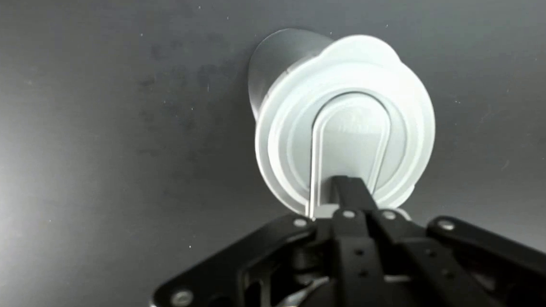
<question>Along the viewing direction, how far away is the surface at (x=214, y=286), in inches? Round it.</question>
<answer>It's roughly 4 in from the lens.</answer>
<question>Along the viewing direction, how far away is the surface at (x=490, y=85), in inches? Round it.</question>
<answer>It's roughly 16 in from the lens.</answer>
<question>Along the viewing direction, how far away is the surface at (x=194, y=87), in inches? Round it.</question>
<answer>It's roughly 15 in from the lens.</answer>
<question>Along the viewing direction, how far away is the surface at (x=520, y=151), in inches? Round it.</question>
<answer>It's roughly 18 in from the lens.</answer>
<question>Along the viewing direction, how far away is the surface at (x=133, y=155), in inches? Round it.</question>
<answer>It's roughly 16 in from the lens.</answer>
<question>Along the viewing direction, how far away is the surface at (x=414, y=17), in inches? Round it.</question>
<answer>It's roughly 15 in from the lens.</answer>
